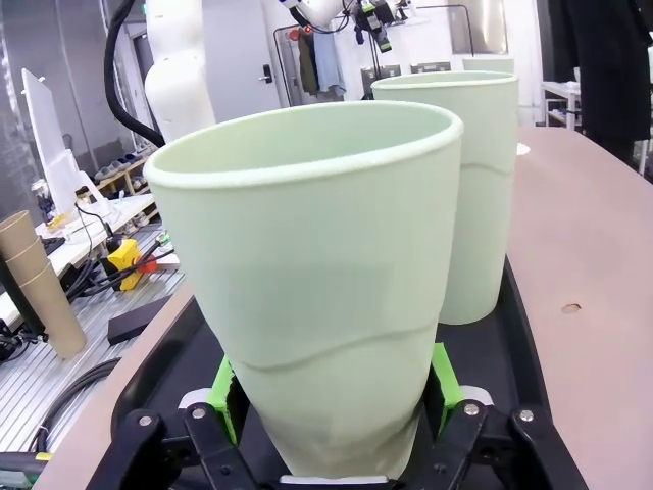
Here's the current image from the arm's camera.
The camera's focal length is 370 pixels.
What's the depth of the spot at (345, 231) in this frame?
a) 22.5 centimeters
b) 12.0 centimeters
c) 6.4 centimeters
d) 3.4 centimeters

c) 6.4 centimeters

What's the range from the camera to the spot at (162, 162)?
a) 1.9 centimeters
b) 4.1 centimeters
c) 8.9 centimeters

c) 8.9 centimeters

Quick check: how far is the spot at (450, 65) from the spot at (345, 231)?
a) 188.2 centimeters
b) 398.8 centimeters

b) 398.8 centimeters

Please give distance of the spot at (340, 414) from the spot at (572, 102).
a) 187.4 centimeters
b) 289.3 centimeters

b) 289.3 centimeters

